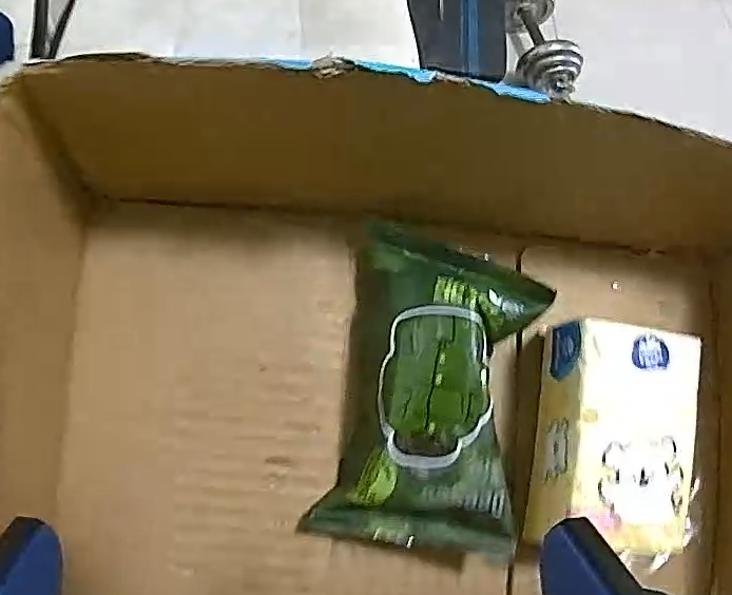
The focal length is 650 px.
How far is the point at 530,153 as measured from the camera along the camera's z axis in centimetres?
22.9

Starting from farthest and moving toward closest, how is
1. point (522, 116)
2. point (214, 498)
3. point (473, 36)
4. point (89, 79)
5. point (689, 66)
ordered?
point (689, 66), point (473, 36), point (214, 498), point (522, 116), point (89, 79)

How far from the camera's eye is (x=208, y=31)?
0.676 metres

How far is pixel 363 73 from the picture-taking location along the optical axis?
0.606 feet

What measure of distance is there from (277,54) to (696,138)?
562 mm

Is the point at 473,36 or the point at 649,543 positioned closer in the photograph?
the point at 649,543

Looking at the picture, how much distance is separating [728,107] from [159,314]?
60.14 inches

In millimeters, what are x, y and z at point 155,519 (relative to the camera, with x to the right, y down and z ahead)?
(-85, 91, 245)

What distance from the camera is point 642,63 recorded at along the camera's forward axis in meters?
1.322

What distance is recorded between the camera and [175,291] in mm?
269

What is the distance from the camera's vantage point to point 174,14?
676 mm

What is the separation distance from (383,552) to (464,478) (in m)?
0.054

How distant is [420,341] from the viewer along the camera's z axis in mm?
248

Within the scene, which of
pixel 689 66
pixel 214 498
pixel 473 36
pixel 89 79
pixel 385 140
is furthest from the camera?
pixel 689 66

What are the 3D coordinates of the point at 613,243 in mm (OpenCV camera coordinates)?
(124, -28, 307)

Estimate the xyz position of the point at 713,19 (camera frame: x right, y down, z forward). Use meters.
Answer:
(0.942, -0.746, 1.443)

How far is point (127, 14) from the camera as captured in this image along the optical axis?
66.6 centimetres

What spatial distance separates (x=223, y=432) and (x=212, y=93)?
0.138 m

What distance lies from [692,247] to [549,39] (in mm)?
1127

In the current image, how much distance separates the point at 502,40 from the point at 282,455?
1063 mm

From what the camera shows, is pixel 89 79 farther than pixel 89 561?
No

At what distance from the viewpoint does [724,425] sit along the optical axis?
296 mm
